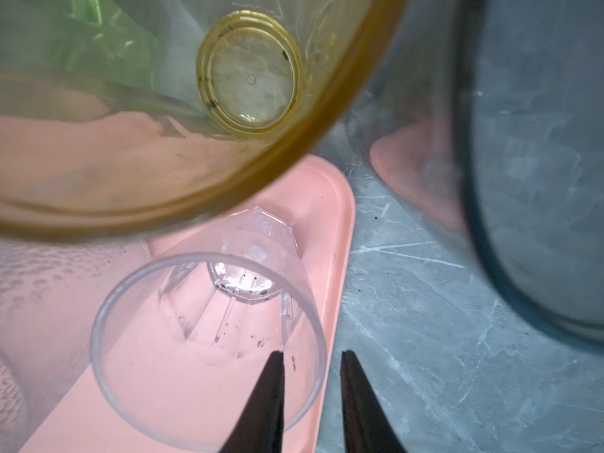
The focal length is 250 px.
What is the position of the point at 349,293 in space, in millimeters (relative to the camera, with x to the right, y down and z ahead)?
(38, 49, 197)

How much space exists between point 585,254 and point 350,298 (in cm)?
19.1

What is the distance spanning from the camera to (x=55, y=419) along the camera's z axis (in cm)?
22.5

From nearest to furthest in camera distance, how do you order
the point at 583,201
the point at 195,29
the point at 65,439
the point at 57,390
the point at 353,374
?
the point at 353,374
the point at 57,390
the point at 195,29
the point at 583,201
the point at 65,439

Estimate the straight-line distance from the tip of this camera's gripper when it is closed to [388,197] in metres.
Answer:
0.118

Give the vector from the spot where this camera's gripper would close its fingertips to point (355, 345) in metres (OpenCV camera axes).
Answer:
(0.039, 0.043, 0.115)

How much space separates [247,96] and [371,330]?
7.30 inches

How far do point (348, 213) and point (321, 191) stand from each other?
23mm

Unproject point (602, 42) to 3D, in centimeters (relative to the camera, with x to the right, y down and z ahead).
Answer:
(19.1, -10.9, 14.6)

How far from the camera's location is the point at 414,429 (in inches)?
9.46

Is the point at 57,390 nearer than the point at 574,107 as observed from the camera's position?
Yes

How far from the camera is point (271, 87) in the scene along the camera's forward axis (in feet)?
0.508

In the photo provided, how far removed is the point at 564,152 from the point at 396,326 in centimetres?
17.0

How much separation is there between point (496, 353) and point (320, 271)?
0.579ft

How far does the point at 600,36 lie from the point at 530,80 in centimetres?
4.8

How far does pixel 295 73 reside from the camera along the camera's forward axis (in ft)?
0.500

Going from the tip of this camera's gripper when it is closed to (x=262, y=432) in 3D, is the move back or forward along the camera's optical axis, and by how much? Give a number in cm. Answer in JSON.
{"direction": "back", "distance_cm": 3.2}

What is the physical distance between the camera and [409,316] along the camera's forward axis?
203 mm

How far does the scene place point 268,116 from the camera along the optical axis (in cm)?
15.9

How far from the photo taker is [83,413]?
0.223 metres

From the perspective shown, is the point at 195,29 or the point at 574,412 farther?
the point at 574,412

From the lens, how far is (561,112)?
0.158m

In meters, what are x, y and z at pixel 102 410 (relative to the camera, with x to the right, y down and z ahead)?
(-0.163, 0.141, 0.223)

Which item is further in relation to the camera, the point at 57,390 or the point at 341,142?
the point at 341,142

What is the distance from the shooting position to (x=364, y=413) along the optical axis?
6.6cm

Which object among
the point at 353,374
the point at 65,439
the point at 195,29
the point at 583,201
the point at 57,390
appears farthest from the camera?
the point at 65,439

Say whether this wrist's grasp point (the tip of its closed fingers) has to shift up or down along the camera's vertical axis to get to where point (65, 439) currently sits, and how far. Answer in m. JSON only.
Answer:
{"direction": "down", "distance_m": 0.119}
